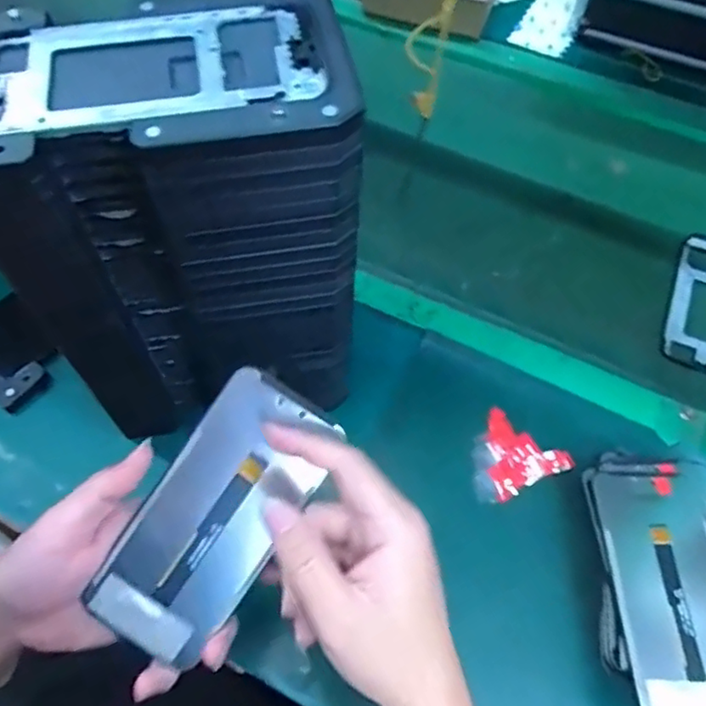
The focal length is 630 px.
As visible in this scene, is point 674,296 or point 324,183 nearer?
point 324,183

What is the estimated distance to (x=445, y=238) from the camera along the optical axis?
2.065 feet

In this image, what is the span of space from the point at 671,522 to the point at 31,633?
413 mm

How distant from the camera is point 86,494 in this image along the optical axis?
31.5cm

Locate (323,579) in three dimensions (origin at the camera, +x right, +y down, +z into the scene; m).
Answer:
(-0.014, 0.104, 0.292)

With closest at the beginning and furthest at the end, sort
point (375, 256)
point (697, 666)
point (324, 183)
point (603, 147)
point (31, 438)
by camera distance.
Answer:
1. point (324, 183)
2. point (697, 666)
3. point (31, 438)
4. point (375, 256)
5. point (603, 147)

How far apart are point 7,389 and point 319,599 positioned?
1.215 feet

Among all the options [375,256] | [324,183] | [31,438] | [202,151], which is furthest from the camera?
[375,256]

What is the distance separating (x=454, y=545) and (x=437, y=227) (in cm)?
30.3

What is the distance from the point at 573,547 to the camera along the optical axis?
0.491m

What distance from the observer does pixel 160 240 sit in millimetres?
338

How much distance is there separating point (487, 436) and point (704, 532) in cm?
16.3

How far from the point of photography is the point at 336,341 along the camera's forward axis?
0.439 metres

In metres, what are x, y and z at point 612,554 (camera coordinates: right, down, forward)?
(0.177, 0.138, 0.445)

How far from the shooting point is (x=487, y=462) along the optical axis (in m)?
0.518

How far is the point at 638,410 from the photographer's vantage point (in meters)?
0.549

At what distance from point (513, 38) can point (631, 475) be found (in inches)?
23.97

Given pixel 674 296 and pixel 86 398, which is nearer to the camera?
pixel 86 398

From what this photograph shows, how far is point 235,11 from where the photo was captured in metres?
0.308

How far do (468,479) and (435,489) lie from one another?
28mm

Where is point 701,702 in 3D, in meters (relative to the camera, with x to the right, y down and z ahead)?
(0.208, 0.209, 0.395)

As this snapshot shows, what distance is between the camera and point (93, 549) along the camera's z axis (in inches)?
12.90
